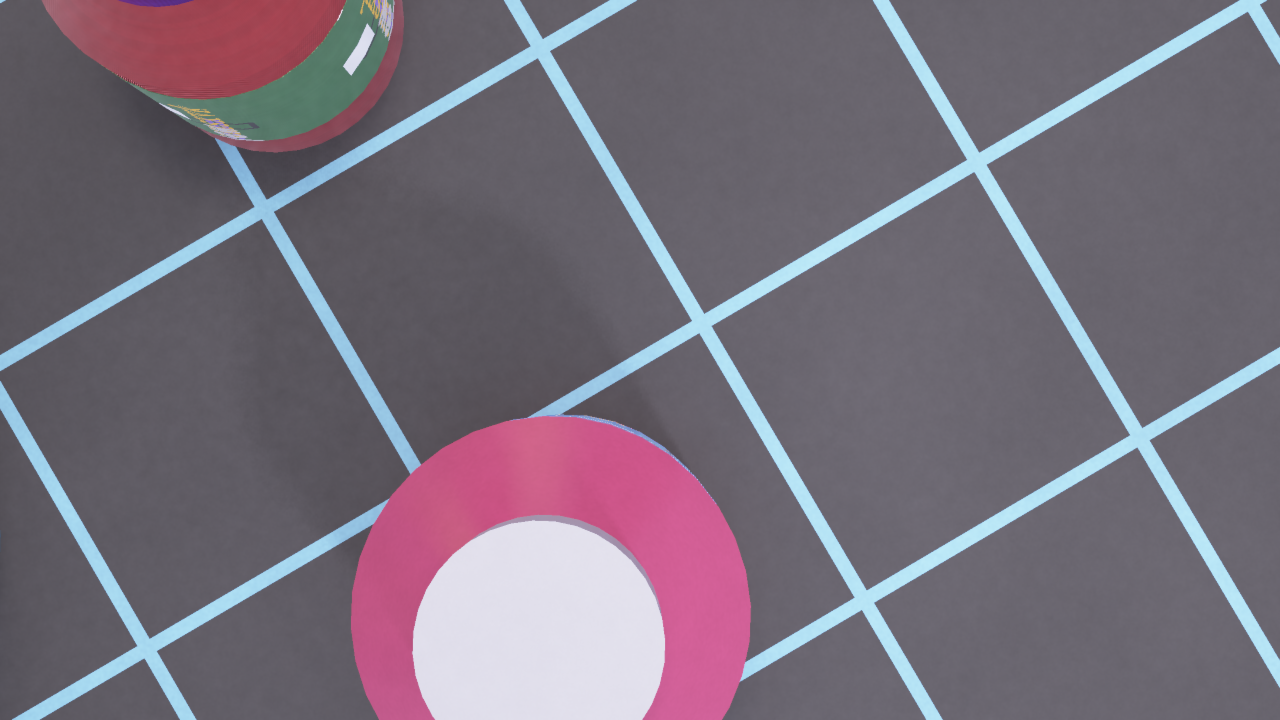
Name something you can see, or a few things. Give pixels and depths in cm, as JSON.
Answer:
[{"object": "bottle", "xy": [551, 583], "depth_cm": 22.9}]

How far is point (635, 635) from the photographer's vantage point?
0.23 m

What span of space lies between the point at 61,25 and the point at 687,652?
0.409 ft

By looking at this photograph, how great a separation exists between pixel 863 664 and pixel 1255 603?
0.230 ft

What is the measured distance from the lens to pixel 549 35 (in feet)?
1.12

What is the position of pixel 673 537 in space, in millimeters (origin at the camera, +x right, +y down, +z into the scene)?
(4, 23, 252)

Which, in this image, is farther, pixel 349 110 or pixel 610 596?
pixel 349 110

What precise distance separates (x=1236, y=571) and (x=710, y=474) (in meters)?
0.10

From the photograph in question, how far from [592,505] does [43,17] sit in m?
0.16

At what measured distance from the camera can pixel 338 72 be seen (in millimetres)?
304

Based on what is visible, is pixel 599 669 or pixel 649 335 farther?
pixel 649 335

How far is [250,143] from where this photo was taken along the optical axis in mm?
331

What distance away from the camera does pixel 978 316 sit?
34.1cm

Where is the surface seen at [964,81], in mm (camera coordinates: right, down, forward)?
(58, -50, 342)

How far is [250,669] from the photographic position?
0.34 m

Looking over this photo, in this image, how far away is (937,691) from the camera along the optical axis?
0.34 meters

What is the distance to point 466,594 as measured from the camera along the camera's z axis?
0.750 feet

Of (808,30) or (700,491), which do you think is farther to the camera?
(808,30)
